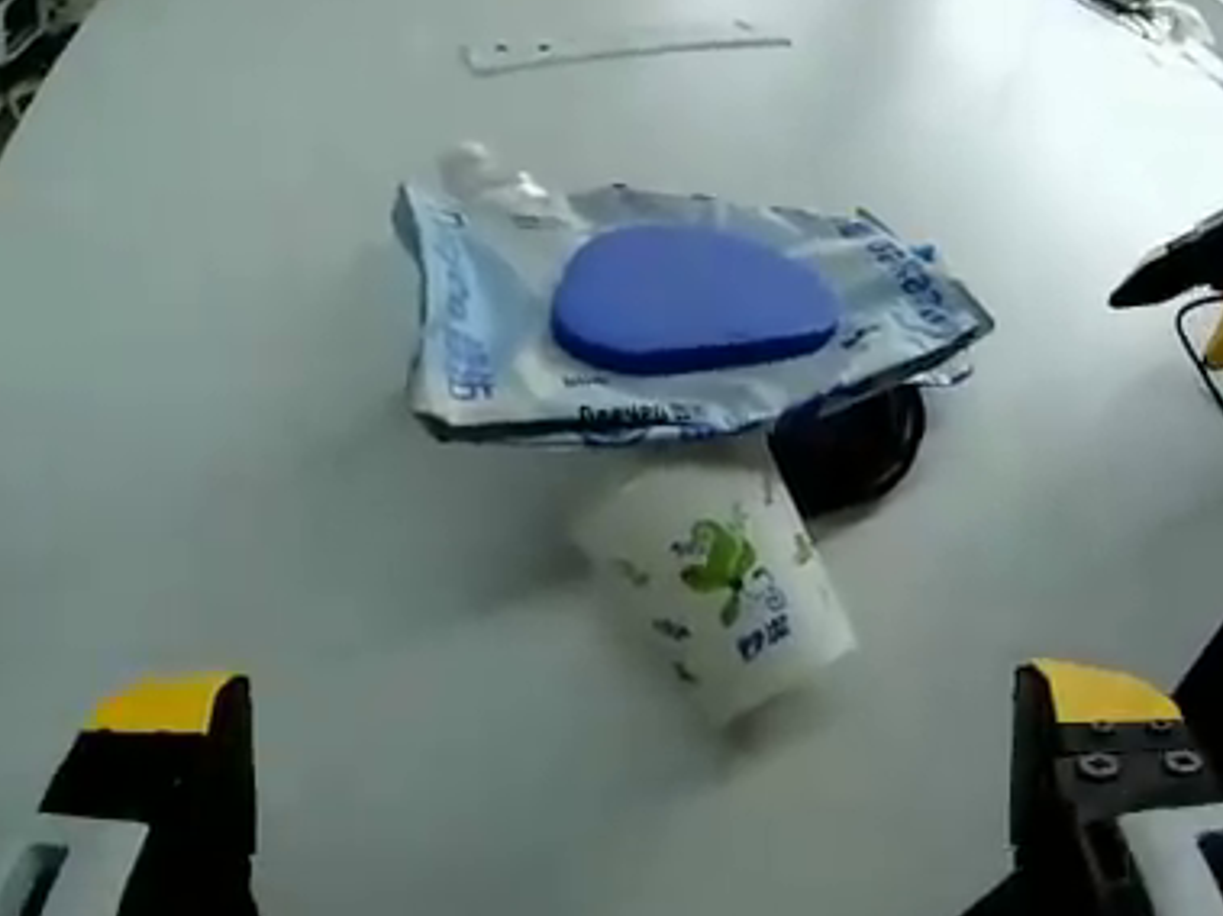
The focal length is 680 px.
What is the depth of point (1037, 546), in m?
0.267
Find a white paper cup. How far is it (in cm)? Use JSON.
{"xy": [717, 582], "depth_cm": 19.1}
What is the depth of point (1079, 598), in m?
0.251
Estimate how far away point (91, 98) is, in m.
0.454
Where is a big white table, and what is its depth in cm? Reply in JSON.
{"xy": [227, 162], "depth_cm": 38.8}
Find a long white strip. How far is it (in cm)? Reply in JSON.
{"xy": [630, 40], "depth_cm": 52.9}
